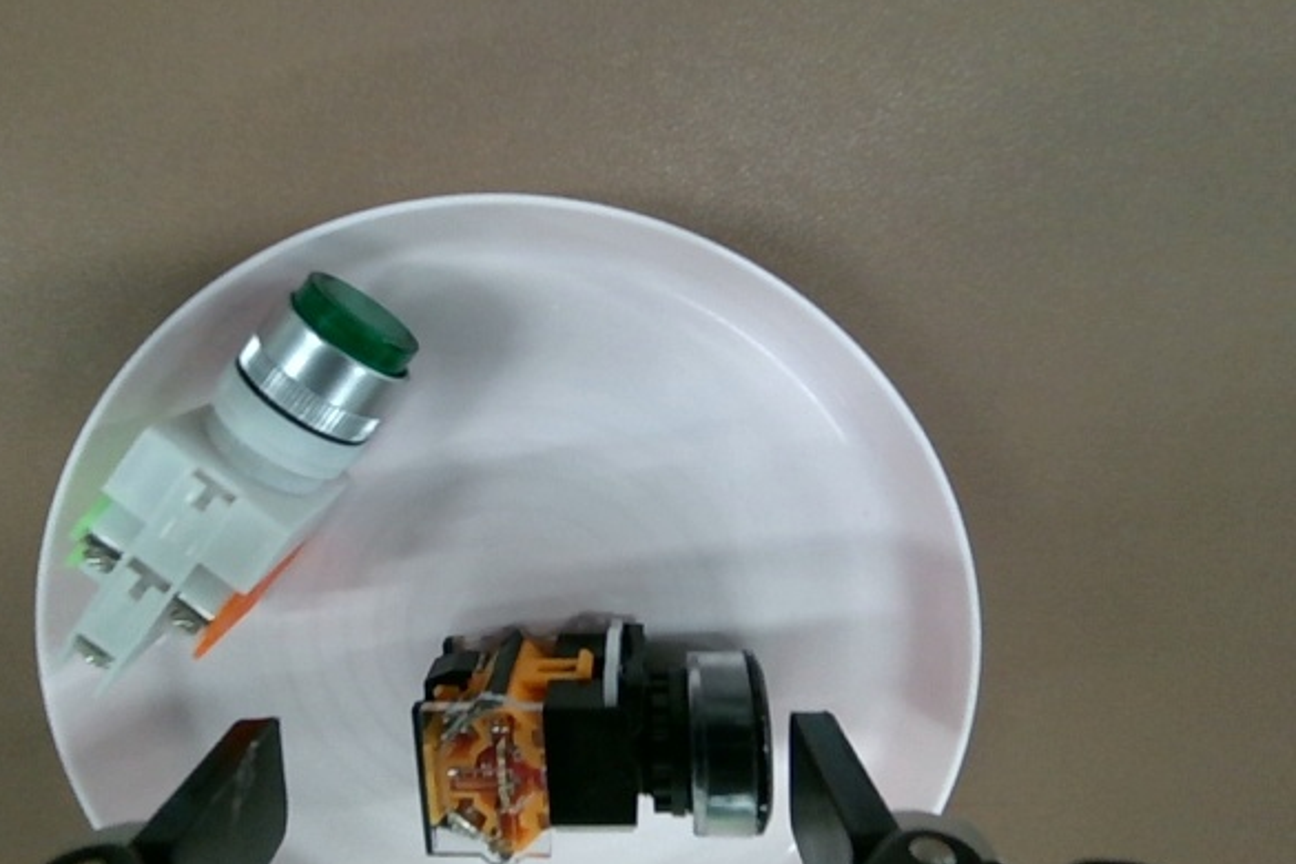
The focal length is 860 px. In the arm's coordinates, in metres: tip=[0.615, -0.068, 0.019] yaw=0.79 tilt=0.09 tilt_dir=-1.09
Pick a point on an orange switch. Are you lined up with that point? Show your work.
Orange switch: at (588, 738)
Going straight down, the gripper lands at: (535, 729)
Gap right in the picture: about 0.010 m
Gap up in the picture: about 0.000 m
Picture right, in the arm's axes = (cos(yaw), sin(yaw)) = (cos(0.79), sin(0.79)) = (0.704, 0.710)
Picture up, in the arm's axes = (-sin(yaw), cos(yaw)) = (-0.710, 0.704)
Move = gap right * picture right + gap up * picture up = 0.010 * (0.704, 0.710) + 0.000 * (-0.710, 0.704) = (0.007, 0.007) m
Target = tip + move = (0.615, -0.068) + (0.007, 0.007) = (0.622, -0.061) m
Length of the move = sqrt(0.007^2 + 0.007^2) = 0.010 m
Lined up (within 0.02 m)? 0.010 < 0.02, so yes
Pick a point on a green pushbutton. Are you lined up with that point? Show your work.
Green pushbutton: at (235, 506)
Going straight down, the gripper lands at: (535, 729)
Gap right in the picture: about -0.049 m
Gap up in the picture: about 0.048 m
Picture right, in the arm's axes = (cos(yaw), sin(yaw)) = (cos(0.79), sin(0.79)) = (0.704, 0.710)
Picture up, in the arm's axes = (-sin(yaw), cos(yaw)) = (-0.710, 0.704)
Move = gap right * picture right + gap up * picture up = -0.049 * (0.704, 0.710) + 0.048 * (-0.710, 0.704) = (-0.069, -0.001) m
Target = tip + move = (0.615, -0.068) + (-0.069, -0.001) = (0.546, -0.069) m
Length of the move = sqrt((-0.069)^2 + (-0.001)^2) = 0.069 m
Lined up (within 0.02 m)? 0.069 >= 0.02, so no
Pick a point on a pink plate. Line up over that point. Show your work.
Pink plate: at (809, 439)
Going straight down, the gripper lands at: (535, 729)
Gap right in the picture: about 0.054 m
Gap up in the picture: about 0.052 m
Picture right, in the arm's axes = (cos(yaw), sin(yaw)) = (cos(0.79), sin(0.79)) = (0.704, 0.710)
Picture up, in the arm's axes = (-sin(yaw), cos(yaw)) = (-0.710, 0.704)
Move = gap right * picture right + gap up * picture up = 0.054 * (0.704, 0.710) + 0.052 * (-0.710, 0.704) = (0.001, 0.075) m
Target = tip + move = (0.615, -0.068) + (0.001, 0.075) = (0.616, 0.007) m
Length of the move = sqrt(0.001^2 + 0.075^2) = 0.075 m
Lined up already (within 0.02 m)? 0.075 >= 0.02, so no
